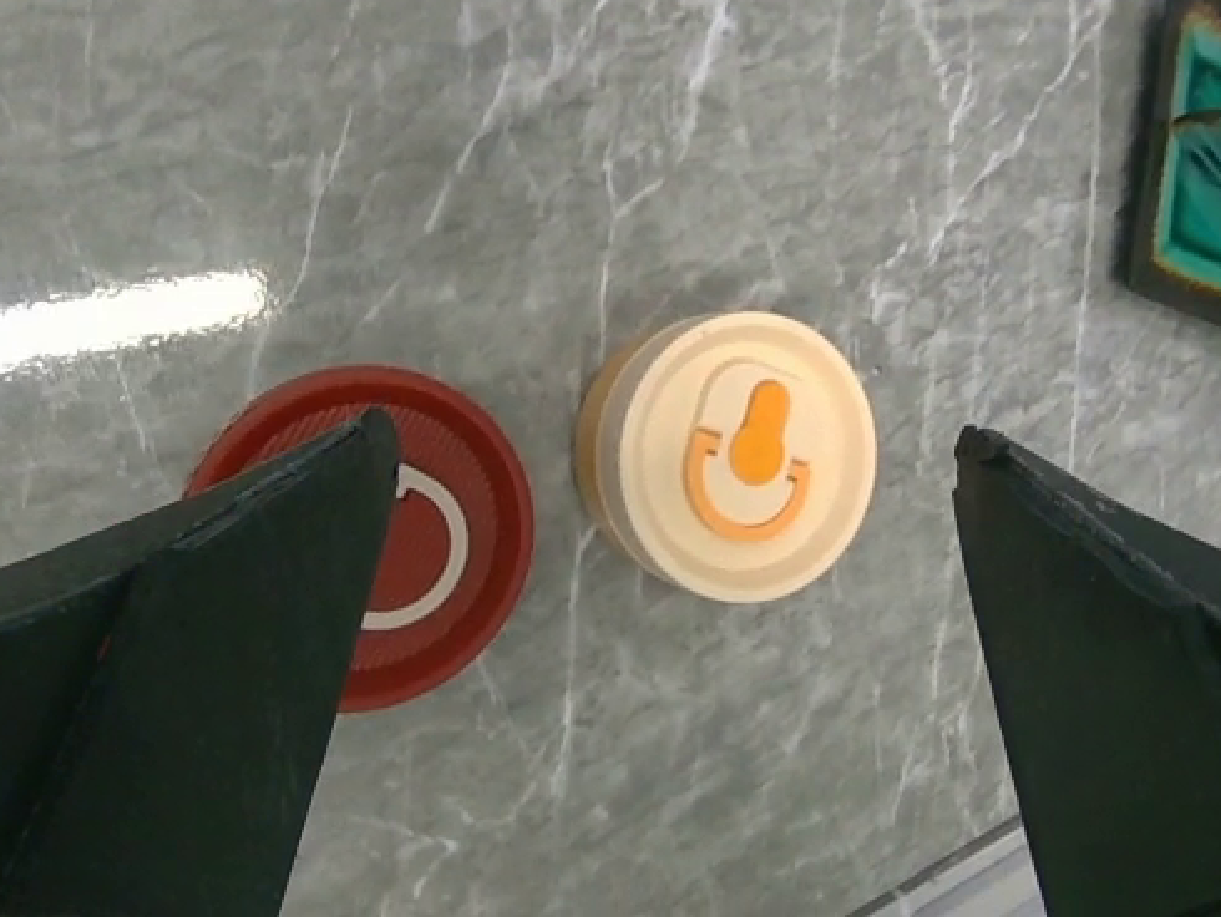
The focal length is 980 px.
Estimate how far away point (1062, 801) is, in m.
0.104
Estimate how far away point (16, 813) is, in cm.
7.0
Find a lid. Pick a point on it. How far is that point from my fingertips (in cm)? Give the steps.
Where the fingertips would meet: pixel (673, 444), depth ≈ 14.9 cm
Lid: pixel (741, 434), depth ≈ 38.5 cm
Ahead = object depth - fingertip depth = 38.5 - 14.9 = 23.6 cm
Right of the fingertips ≈ 1.7 cm
Down from the fingertips ≈ 2.4 cm
Distance = sqrt(ahead^2 + right^2 + down^2) = sqrt(23.6^2 + 1.7^2 + 2.4^2) = 23.8 cm
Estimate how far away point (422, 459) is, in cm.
33.7
